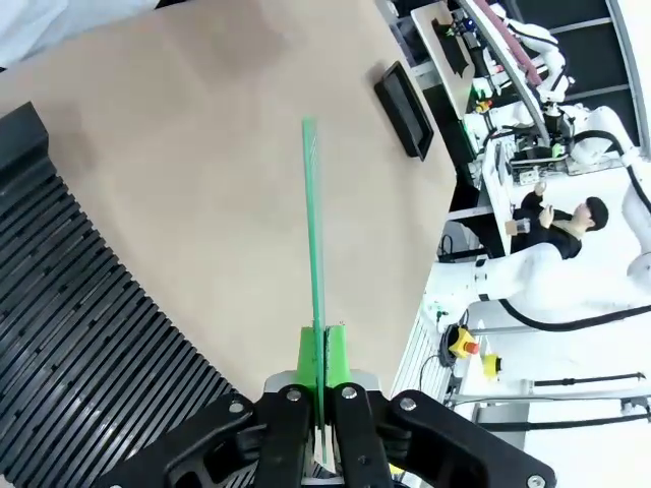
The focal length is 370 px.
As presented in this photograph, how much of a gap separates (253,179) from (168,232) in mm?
120

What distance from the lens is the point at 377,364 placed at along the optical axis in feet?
1.700

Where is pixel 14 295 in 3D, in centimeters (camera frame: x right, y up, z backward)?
(-19.0, -2.8, -16.7)

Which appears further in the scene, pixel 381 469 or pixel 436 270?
pixel 436 270

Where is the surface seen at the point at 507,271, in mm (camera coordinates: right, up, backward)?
(471, -58, -875)

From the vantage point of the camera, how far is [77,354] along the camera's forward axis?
196mm

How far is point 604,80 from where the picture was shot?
126.09 inches

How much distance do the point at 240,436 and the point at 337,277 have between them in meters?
0.379

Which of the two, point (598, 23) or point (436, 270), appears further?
point (598, 23)

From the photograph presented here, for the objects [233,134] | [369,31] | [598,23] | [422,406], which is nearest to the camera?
[422,406]

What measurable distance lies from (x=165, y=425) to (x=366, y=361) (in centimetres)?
31.7

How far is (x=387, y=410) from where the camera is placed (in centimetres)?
10.3

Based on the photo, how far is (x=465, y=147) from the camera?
1.751m

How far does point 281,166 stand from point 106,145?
0.207 metres

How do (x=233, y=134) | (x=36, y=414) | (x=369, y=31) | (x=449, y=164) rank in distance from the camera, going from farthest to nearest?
(x=449, y=164), (x=369, y=31), (x=233, y=134), (x=36, y=414)

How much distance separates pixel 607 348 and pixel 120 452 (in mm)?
3169

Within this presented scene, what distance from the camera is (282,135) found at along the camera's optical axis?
424mm

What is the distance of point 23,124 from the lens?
6.36 inches

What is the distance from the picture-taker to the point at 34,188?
0.184 m

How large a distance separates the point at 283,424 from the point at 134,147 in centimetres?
26.7

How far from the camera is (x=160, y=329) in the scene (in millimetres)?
251

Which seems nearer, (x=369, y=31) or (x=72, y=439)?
(x=72, y=439)

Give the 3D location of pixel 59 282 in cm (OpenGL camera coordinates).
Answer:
(-17.1, -2.1, -19.4)
